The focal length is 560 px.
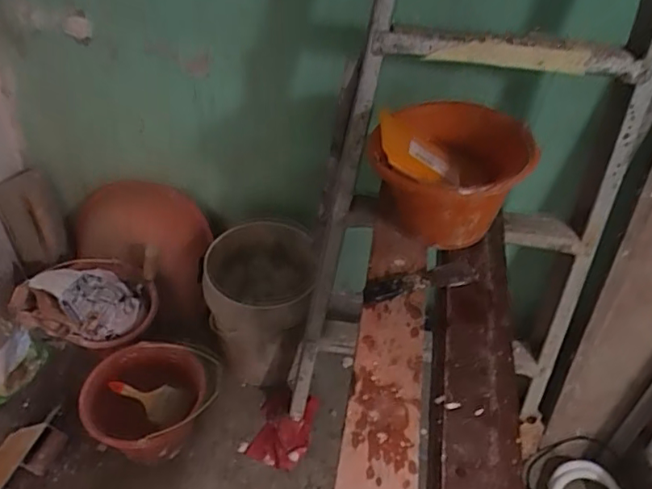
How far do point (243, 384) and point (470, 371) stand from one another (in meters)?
0.885

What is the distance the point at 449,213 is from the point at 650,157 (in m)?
0.464

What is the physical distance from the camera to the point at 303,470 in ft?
4.521

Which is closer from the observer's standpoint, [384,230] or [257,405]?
[384,230]

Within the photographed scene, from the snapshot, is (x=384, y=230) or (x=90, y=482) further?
(x=90, y=482)

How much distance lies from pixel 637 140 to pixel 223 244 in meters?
1.005

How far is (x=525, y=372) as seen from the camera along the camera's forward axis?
50.03 inches

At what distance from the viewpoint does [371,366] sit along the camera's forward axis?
77.8cm

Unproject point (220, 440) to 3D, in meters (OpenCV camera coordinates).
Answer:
(-0.268, 0.499, 1.403)

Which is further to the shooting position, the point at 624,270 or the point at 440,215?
the point at 624,270

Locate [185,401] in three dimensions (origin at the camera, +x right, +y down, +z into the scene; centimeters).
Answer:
(-34.6, 38.6, 135.2)

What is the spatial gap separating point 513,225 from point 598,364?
1.559 ft

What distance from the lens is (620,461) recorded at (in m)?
1.404

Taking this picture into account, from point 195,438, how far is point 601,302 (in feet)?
3.283

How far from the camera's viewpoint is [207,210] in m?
1.903

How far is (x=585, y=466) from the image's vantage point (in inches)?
54.37

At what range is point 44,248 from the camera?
1.724 metres

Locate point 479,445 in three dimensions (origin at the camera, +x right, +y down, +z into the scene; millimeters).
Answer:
(187, 245, 692)

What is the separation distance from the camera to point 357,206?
1.088 metres

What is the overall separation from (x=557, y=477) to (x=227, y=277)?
98.5cm

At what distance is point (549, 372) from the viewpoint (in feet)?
4.209

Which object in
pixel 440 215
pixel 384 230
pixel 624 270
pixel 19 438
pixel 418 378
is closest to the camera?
pixel 418 378

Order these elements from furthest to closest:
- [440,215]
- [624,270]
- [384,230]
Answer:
[624,270] > [384,230] > [440,215]
